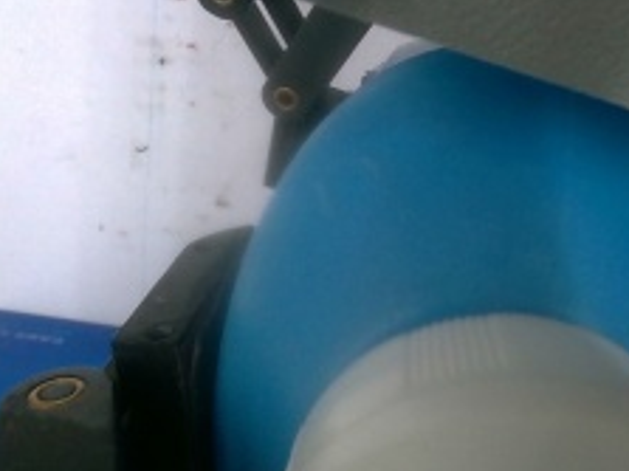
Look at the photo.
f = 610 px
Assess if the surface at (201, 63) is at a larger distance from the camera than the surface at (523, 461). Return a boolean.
true
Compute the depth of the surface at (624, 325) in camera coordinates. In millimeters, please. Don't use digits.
sixty-two millimetres
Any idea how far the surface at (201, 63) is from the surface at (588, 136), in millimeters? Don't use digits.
two hundred sixty-six millimetres
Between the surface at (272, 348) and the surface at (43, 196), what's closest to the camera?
the surface at (272, 348)
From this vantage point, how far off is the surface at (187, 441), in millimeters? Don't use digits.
seventy-seven millimetres
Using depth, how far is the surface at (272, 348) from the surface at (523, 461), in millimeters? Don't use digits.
thirty-six millimetres
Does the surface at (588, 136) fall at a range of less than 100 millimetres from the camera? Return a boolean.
true
